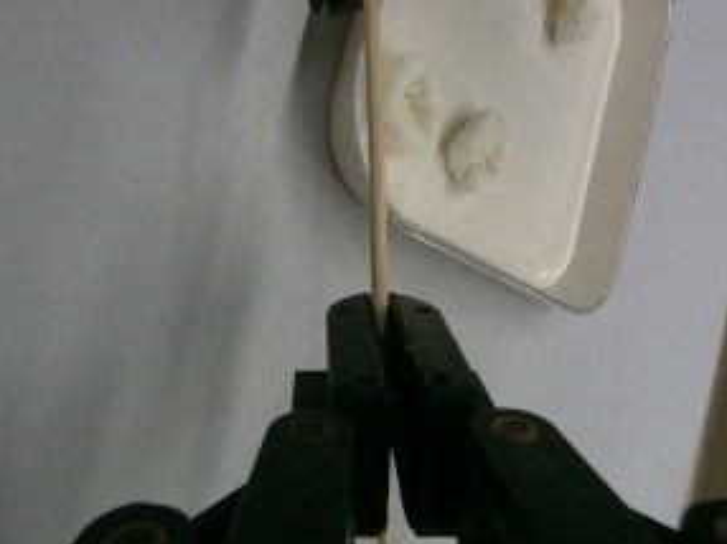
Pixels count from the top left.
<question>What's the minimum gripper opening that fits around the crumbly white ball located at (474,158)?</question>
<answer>~0.024 metres</answer>
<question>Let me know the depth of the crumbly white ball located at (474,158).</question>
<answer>~0.163 metres</answer>
